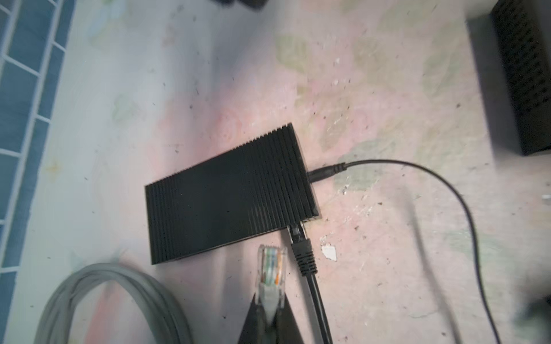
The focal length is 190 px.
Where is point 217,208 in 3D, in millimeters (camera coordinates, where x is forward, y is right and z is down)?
(153, -40, 16)

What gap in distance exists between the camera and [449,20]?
148mm

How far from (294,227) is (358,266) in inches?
2.09

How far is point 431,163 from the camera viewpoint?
5.36 inches

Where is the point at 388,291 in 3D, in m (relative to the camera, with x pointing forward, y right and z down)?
(0.131, 0.082, 0.067)

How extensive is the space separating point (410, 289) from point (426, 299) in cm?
1.0

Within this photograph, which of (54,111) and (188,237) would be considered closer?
(188,237)

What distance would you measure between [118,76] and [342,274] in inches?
13.70

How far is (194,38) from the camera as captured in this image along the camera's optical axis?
0.229m

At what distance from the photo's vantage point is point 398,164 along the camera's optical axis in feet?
0.467

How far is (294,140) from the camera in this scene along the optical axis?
142mm

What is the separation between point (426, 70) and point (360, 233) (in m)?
0.127

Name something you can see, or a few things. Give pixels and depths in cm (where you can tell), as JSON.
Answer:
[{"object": "floral counter", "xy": [387, 89], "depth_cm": 15.3}, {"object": "black ribbed switch", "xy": [227, 202], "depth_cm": 15.2}, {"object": "thin black power cord", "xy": [432, 173]}, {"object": "clear plug", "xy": [272, 268]}]

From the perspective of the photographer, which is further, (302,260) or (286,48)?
(286,48)

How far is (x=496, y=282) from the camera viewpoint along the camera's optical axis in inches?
4.58

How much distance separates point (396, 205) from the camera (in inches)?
5.45

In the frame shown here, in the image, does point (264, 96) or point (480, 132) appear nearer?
point (480, 132)

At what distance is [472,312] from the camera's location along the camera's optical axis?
117 millimetres
